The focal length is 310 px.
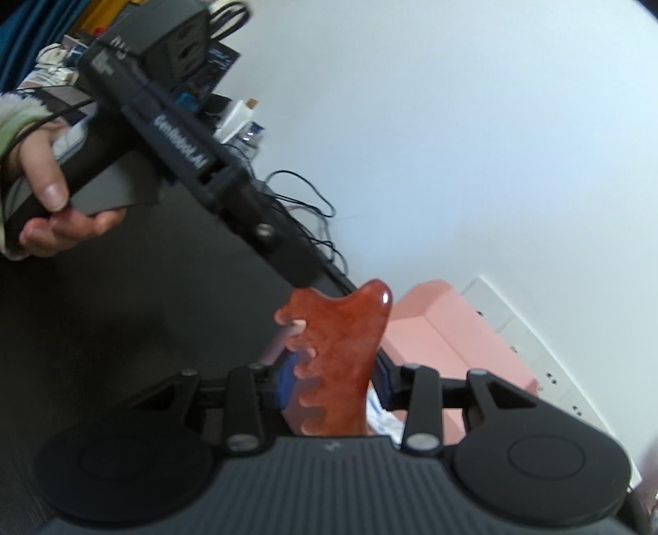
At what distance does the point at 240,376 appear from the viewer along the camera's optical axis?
90 mm

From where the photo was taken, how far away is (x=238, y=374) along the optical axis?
9.2 cm

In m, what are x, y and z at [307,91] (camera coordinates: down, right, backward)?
(-0.440, -0.053, -0.609)

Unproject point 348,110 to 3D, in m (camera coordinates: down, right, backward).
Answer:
(-0.354, 0.038, -0.558)

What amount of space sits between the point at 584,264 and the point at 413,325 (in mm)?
314

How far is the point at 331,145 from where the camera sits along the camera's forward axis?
0.579 meters

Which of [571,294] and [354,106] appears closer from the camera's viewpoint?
[571,294]

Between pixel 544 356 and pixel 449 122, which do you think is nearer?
pixel 544 356

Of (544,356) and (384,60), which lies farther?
(384,60)

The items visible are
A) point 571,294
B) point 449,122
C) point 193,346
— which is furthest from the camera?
point 449,122

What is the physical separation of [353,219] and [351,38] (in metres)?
0.457

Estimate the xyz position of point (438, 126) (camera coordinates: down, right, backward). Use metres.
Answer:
(-0.278, 0.195, -0.474)

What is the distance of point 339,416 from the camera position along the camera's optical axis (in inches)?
4.79

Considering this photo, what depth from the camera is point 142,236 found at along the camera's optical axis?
26.2 centimetres

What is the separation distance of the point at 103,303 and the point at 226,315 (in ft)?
0.376

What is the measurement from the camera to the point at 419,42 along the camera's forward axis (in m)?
0.474

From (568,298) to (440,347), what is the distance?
25.2 centimetres

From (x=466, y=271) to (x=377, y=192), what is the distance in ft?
0.696

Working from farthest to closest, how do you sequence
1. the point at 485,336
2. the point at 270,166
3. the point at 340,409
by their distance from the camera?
the point at 270,166 → the point at 485,336 → the point at 340,409

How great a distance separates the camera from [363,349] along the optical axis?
12.3 cm

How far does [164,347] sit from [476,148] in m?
0.524

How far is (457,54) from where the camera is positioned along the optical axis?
17.30 inches

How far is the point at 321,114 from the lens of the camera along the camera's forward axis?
590 millimetres
